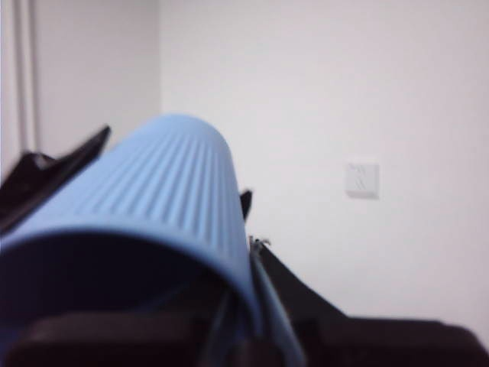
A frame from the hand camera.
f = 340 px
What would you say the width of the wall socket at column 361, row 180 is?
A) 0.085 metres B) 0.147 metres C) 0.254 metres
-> A
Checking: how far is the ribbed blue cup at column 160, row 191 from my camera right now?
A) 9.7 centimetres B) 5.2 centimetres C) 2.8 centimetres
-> A
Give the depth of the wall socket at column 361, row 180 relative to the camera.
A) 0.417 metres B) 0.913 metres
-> B
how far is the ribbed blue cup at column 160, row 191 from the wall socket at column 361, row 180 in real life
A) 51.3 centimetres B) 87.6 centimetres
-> B
